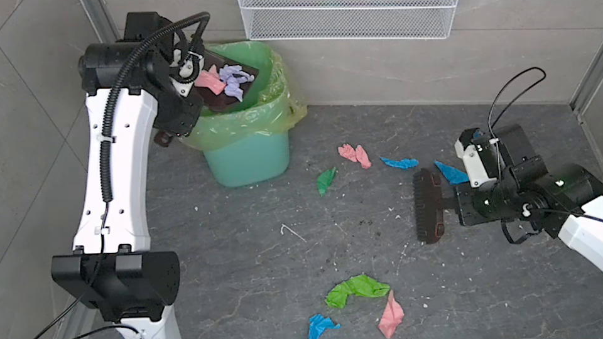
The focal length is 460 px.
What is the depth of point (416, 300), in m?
0.902
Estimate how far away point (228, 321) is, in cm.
87.6
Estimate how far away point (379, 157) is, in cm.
112.4
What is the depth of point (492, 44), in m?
1.113
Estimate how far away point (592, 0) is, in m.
1.034
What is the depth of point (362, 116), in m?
1.217
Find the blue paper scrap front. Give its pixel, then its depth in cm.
(318, 324), 85.2 cm
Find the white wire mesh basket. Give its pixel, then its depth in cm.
(274, 5), 95.5 cm
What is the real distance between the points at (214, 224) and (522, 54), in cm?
85.3
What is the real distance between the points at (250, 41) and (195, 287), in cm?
52.3
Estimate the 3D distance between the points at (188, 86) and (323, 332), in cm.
50.5
